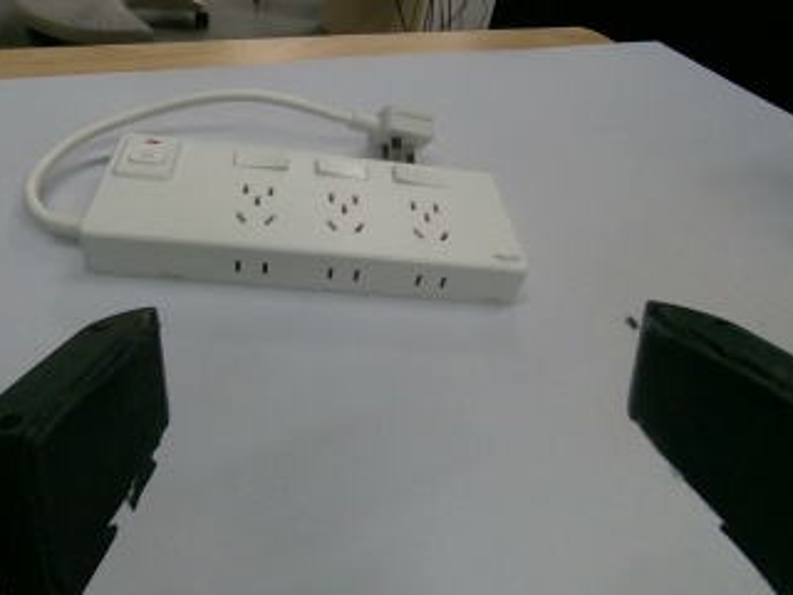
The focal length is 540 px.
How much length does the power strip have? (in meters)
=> about 0.21 metres
